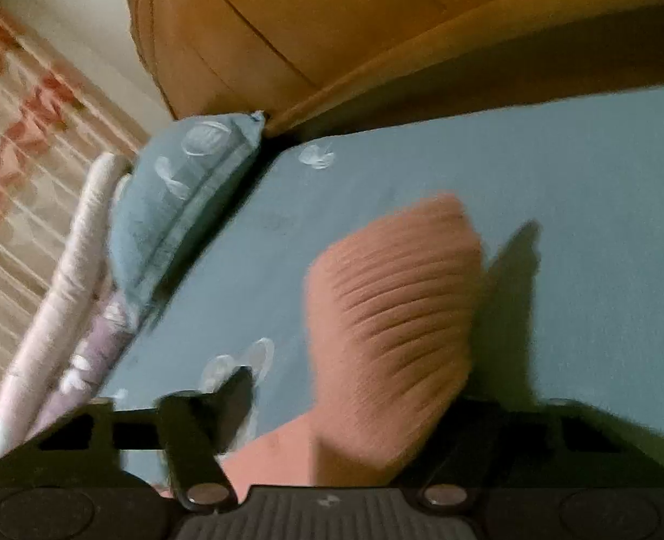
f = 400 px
### Say the depth of the surface at (x=433, y=324). No need to be exact. Write numbers in words.
eleven centimetres

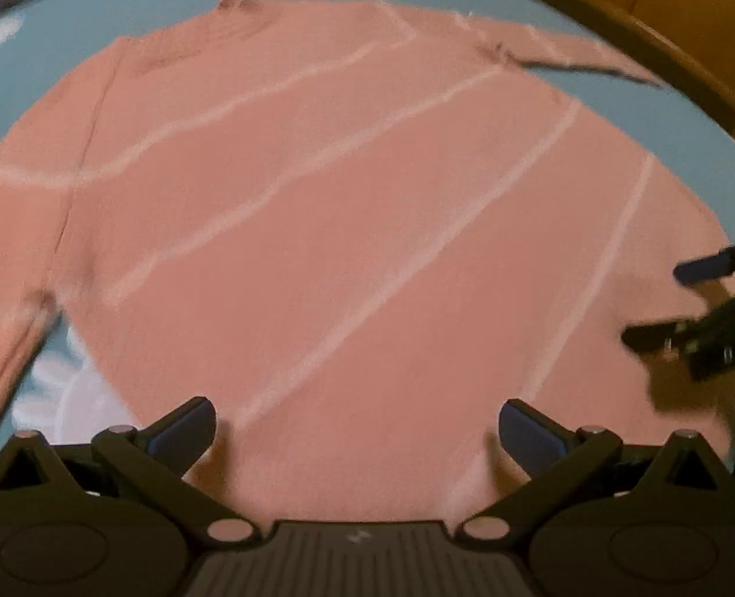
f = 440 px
### Say the depth of the surface at (x=78, y=129). No need to be exact. Write numbers in words.
twenty-four centimetres

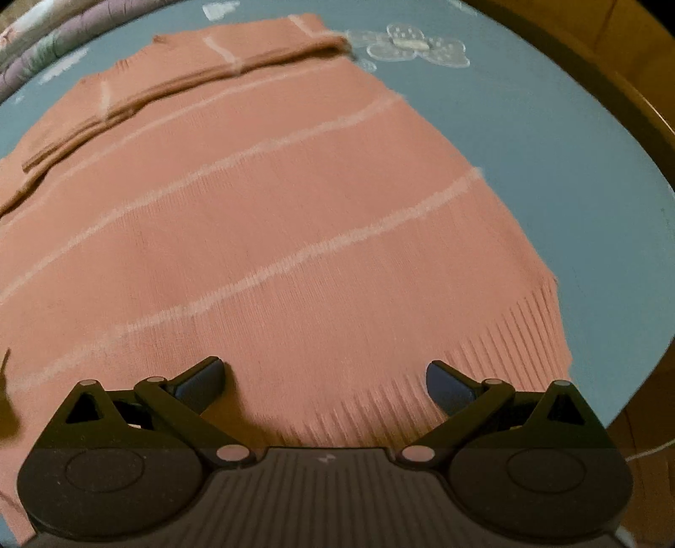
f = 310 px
### Say the depth of the surface at (x=432, y=161). No need to be exact. Write numbers in words.
nineteen centimetres

